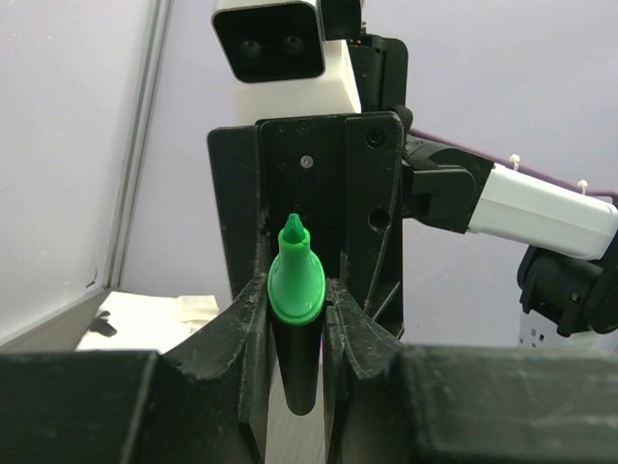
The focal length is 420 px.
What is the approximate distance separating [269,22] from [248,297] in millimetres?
109

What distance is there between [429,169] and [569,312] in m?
0.283

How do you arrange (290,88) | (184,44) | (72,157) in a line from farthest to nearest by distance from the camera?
(184,44), (72,157), (290,88)

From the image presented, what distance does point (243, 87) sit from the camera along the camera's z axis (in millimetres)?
192

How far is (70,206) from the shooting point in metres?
0.739

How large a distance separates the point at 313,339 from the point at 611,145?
0.806m

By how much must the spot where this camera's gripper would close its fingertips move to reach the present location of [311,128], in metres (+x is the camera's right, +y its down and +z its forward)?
(0.006, -0.063, 0.030)

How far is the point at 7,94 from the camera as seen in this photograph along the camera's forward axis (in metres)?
0.550

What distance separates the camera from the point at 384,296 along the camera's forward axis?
18.4 centimetres

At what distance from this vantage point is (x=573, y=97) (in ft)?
2.332

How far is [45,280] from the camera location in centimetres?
73.5

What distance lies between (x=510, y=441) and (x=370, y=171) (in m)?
0.144

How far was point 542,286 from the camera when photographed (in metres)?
0.459

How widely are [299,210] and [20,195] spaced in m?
0.613

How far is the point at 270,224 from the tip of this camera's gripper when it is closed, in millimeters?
44

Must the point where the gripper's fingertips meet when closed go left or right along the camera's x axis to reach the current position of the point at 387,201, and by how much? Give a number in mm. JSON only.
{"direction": "right", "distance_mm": 36}

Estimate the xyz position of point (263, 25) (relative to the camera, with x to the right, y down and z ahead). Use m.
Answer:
(-0.018, -0.080, 0.162)

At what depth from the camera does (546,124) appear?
72.6 cm

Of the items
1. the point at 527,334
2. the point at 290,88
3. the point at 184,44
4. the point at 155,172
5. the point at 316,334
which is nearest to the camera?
the point at 316,334

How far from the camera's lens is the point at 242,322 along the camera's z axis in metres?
0.097

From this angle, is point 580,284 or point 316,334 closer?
point 316,334

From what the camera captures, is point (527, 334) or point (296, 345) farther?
point (527, 334)

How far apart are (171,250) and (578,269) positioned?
0.746 meters

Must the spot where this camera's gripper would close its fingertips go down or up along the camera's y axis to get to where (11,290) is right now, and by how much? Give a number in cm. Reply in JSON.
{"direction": "down", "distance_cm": 7.6}

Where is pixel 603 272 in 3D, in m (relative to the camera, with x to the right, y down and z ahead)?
(0.289, 0.039, 0.409)

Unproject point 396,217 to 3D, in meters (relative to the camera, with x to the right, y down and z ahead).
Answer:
(0.038, -0.006, 0.181)

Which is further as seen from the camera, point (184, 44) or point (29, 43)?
point (184, 44)
